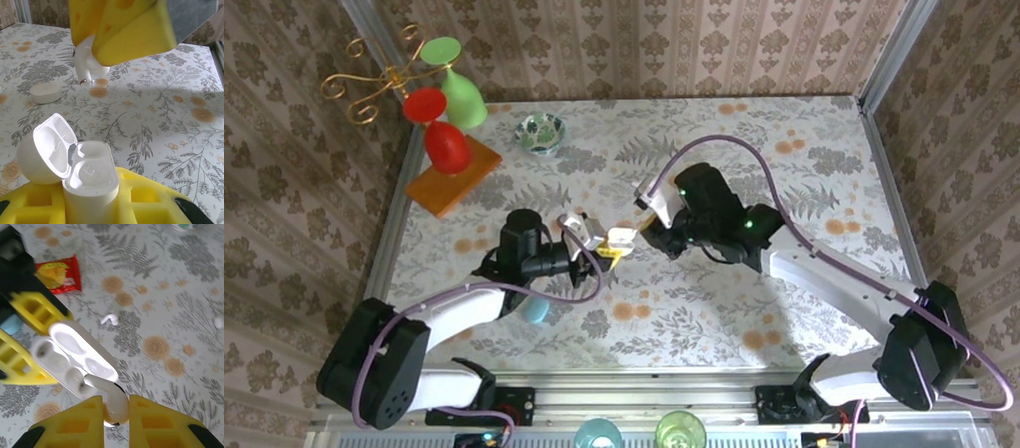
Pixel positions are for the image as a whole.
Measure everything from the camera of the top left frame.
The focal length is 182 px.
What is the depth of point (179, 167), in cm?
25.4
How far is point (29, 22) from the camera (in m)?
0.77
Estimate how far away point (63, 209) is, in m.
0.06
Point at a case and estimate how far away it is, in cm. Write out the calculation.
Position in the image: (91, 179)
Edge pixels: (36, 127), (113, 212)
Span in pixels = sqrt((113 - 36)**2 + (212 - 127)**2) = 115 px
Actual span ~ 4.0 cm
Depth = focal length * actual span / span in pixels = 182 * 4.0 / 115 = 6.3 cm
